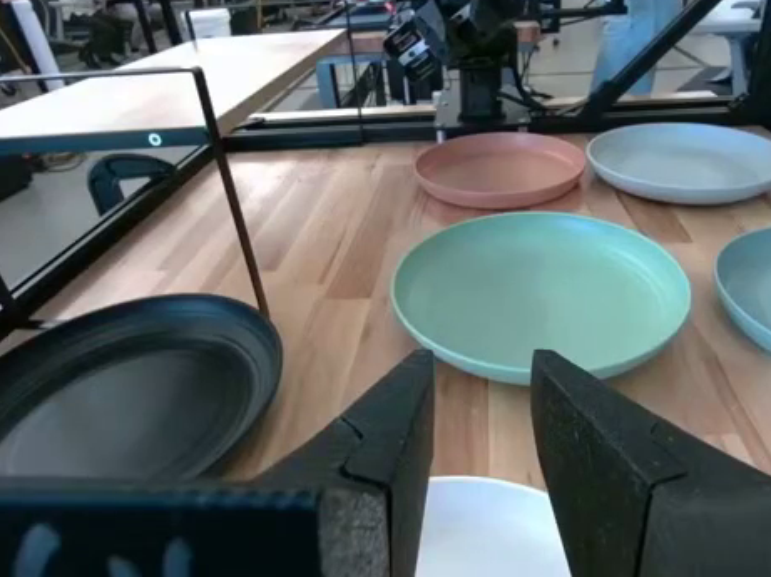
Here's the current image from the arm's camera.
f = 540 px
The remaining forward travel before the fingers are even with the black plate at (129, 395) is 19.6 cm.
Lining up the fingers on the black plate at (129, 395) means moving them 20.6 cm to the left and 12.8 cm down.
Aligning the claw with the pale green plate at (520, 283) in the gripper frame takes 5.2 cm to the right and 9.1 cm down.
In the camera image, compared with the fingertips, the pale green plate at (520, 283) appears higher.
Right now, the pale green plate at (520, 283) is 31.8 cm from the gripper tips.
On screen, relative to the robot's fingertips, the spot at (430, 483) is lower.
